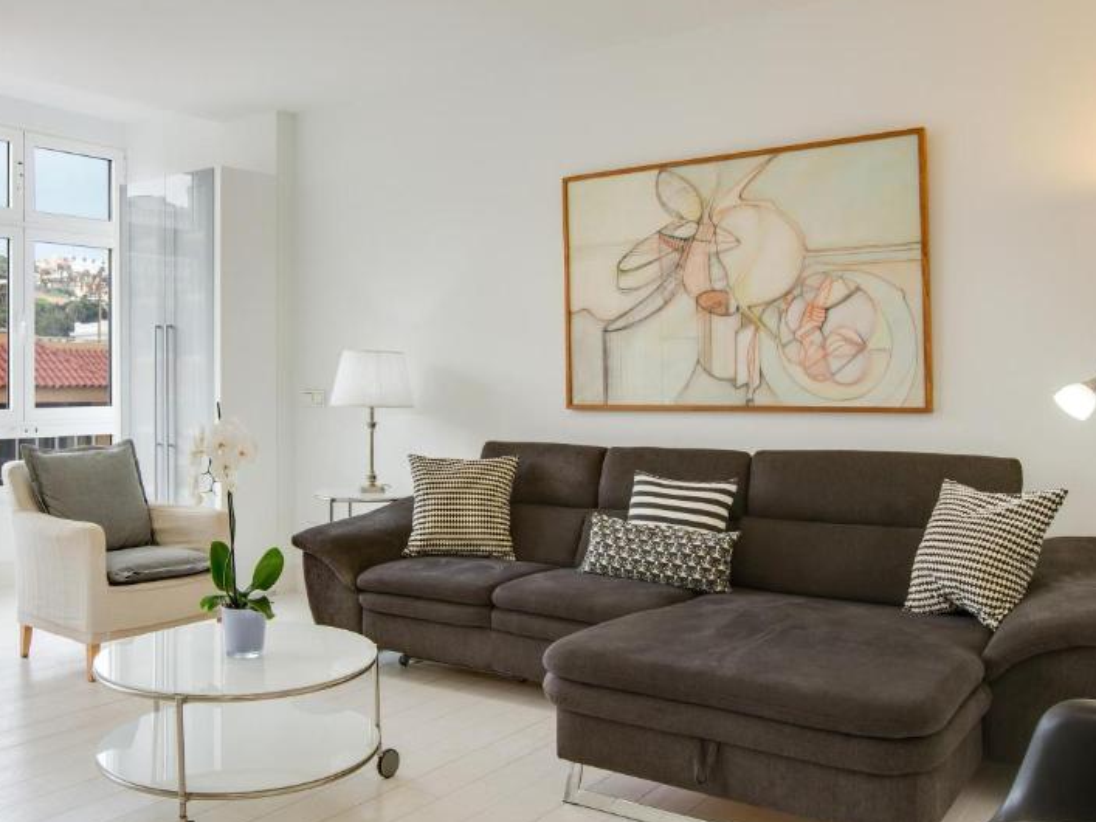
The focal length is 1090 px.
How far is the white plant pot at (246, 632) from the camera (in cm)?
309.4
